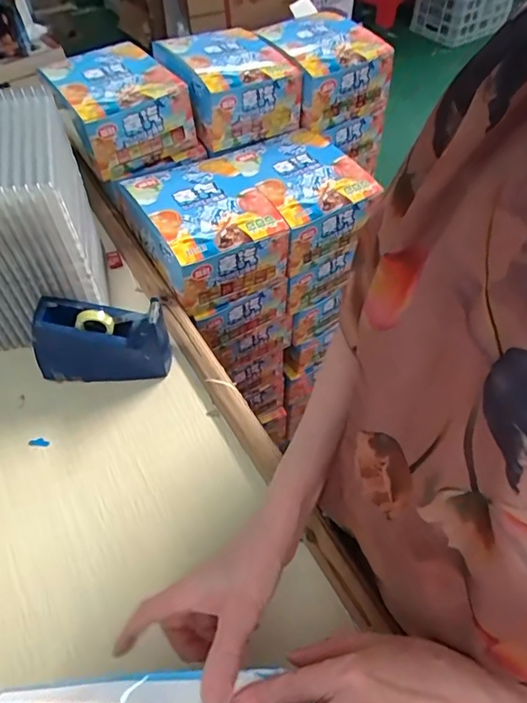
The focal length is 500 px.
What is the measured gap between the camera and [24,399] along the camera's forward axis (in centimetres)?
54.1

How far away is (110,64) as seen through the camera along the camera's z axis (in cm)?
69.8

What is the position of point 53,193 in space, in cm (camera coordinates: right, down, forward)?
(-17.9, -13.5, 42.2)

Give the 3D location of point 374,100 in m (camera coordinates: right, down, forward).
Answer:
(0.177, -0.399, 0.781)

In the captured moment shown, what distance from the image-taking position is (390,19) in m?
2.420

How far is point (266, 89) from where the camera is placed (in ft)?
2.269

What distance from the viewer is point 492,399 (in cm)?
21.2

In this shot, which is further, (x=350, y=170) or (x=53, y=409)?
(x=350, y=170)

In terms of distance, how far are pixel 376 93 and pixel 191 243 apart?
1.392ft

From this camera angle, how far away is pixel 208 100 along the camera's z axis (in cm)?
67.9

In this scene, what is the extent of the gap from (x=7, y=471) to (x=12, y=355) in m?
0.144

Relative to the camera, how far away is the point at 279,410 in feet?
3.130

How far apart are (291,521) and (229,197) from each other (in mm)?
431

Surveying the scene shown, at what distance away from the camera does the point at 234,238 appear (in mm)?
603

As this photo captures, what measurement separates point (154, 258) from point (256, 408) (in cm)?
37.5

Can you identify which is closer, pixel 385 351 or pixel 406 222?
pixel 406 222

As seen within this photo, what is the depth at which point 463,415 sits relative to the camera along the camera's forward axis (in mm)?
229

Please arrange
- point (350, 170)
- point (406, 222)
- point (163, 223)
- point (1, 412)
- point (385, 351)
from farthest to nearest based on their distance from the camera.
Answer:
point (350, 170), point (163, 223), point (1, 412), point (385, 351), point (406, 222)

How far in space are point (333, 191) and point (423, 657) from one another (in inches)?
21.14

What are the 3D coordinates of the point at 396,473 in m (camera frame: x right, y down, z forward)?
(0.078, 0.072, 0.295)

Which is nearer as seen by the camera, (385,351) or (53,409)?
(385,351)

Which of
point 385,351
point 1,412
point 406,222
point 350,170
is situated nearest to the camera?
point 406,222

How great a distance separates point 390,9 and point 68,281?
2.603 meters
